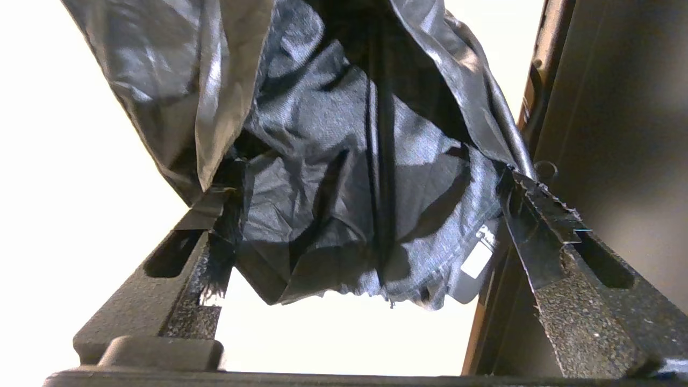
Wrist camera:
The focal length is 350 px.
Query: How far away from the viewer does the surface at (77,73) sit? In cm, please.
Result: The depth is 22.7 cm.
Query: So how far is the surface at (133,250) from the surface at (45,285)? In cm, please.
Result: My estimate is 6.7 cm.
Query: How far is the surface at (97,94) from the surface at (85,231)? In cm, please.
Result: Estimated: 10.9 cm.
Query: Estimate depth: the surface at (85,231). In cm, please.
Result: 27.2 cm or so.
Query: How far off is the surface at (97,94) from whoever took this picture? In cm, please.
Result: 23.6 cm or so.
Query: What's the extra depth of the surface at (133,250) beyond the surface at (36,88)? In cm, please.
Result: Approximately 7.0 cm.
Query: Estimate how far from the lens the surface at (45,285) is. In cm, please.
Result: Roughly 27.7 cm from the viewpoint.
